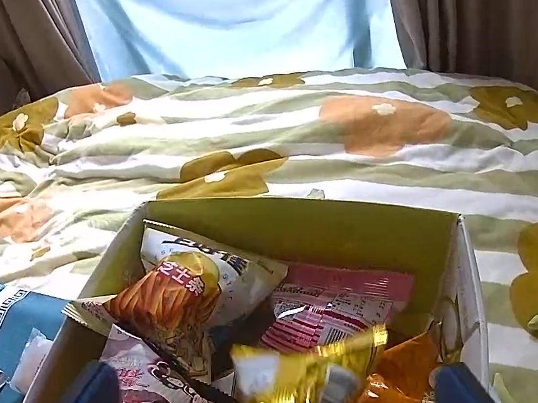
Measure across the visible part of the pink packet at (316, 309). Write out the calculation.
Real size: about 8.4 cm
Opposite edges: (271, 306), (391, 316)
Apparent size = sqrt((391 - 271)^2 + (316 - 306)^2) = 120 px
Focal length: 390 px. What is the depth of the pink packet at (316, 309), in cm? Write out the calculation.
Depth = focal length * real size / apparent size = 390 * 8.4 / 120 = 27.3 cm
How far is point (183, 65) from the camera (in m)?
1.357
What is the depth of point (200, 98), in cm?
103.0
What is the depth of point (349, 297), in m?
0.269
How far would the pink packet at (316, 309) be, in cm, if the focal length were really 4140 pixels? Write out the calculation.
Depth = focal length * real size / apparent size = 4140 * 8.4 / 120 = 289.8 cm
